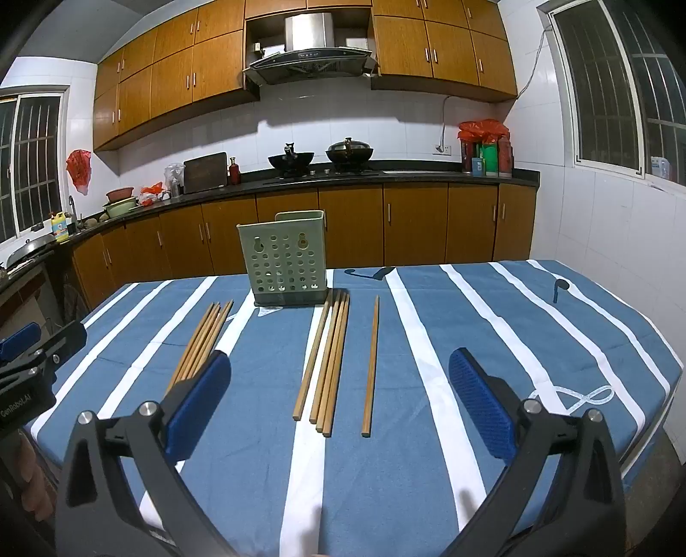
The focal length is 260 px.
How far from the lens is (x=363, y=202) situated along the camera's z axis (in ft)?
5.05

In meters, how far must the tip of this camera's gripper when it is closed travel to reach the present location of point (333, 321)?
0.26

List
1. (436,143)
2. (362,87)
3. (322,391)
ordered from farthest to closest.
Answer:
(436,143), (362,87), (322,391)

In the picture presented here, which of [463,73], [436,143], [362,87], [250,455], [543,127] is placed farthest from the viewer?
[436,143]

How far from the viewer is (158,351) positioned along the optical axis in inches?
12.71

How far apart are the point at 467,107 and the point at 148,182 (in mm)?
3037

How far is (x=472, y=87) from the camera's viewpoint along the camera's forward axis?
1.41 m

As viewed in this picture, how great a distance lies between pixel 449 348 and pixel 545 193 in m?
1.83

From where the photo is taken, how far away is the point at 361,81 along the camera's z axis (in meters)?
1.68

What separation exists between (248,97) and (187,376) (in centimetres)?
208.0

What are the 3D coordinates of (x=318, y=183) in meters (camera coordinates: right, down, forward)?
(-0.137, -0.567, 1.480)

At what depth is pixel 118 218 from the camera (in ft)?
4.77

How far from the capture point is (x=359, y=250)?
1661 mm

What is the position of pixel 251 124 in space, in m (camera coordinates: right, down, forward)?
(-0.741, -1.270, 1.807)

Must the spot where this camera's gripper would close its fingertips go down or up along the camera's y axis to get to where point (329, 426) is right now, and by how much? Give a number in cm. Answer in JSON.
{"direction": "down", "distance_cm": 10.2}

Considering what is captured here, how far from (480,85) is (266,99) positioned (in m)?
1.68

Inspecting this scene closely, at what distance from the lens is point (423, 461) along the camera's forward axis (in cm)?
18.0

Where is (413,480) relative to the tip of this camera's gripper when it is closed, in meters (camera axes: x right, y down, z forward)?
(0.057, 0.129, 0.034)

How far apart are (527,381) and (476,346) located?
0.293 feet

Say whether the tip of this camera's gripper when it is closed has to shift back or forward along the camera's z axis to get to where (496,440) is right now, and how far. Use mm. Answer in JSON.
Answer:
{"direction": "back", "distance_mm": 67}

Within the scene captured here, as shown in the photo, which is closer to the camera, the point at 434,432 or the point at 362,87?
the point at 434,432

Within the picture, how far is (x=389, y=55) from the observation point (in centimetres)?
129.7

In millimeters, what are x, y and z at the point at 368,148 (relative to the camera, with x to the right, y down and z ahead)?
(182, -871, 1603)

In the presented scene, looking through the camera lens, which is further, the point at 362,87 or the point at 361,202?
the point at 362,87

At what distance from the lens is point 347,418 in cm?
23.3

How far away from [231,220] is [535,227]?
217.0 centimetres

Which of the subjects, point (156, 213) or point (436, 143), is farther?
point (436, 143)
